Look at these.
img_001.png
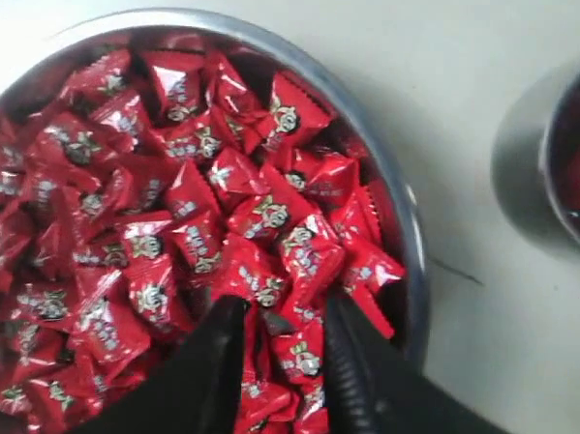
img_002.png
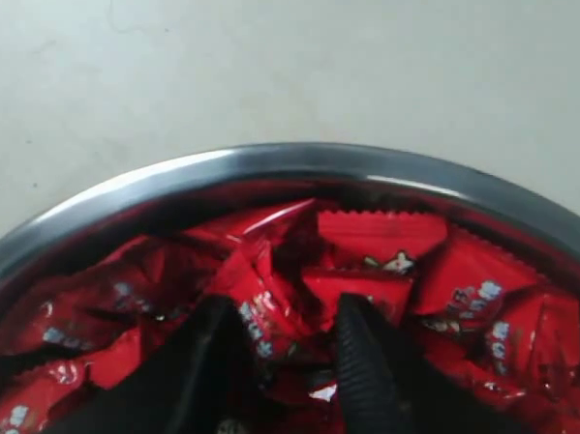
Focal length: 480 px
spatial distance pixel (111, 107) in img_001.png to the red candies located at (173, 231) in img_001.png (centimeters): 6.2
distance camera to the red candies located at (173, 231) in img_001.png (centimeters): 21.5
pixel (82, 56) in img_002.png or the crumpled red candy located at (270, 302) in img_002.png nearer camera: crumpled red candy located at (270, 302) in img_002.png
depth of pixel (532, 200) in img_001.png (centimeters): 14.0
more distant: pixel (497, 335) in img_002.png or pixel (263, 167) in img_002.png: pixel (497, 335) in img_002.png
